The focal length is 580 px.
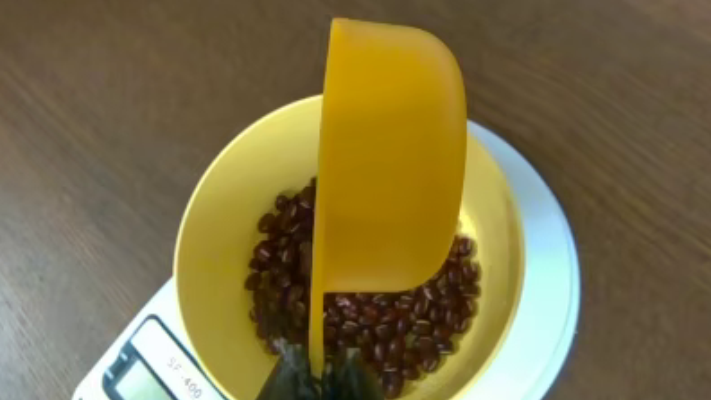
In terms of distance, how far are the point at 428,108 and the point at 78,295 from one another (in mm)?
258

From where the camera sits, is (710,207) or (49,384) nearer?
(710,207)

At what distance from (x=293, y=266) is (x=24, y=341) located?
0.17 metres

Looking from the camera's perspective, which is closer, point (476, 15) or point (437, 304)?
point (437, 304)

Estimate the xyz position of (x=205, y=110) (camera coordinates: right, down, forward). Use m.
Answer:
(-0.087, -0.052, 0.331)

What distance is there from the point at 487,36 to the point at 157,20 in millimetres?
207

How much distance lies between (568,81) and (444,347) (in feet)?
0.52

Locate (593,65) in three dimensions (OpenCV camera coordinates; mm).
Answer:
(121, -69, 297)

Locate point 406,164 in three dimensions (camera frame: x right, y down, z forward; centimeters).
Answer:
(1.0, -0.7, 11.3)

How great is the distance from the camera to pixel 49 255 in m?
0.32

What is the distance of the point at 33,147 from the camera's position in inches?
13.59

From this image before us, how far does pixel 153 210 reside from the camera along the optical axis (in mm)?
314

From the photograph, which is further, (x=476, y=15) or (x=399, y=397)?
(x=476, y=15)

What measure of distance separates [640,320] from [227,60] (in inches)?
9.98

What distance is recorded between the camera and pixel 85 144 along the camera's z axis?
1.112ft

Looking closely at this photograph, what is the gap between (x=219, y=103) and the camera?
1.088 feet

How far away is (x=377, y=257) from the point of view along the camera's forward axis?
0.373ft

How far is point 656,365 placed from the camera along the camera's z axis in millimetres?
246

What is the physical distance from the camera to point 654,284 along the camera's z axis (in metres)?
0.26

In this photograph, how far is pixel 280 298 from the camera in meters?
0.23

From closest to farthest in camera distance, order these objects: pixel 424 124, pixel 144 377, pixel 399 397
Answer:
pixel 424 124, pixel 399 397, pixel 144 377

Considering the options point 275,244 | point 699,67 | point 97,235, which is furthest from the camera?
point 97,235

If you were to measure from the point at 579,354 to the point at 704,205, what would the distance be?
88 millimetres
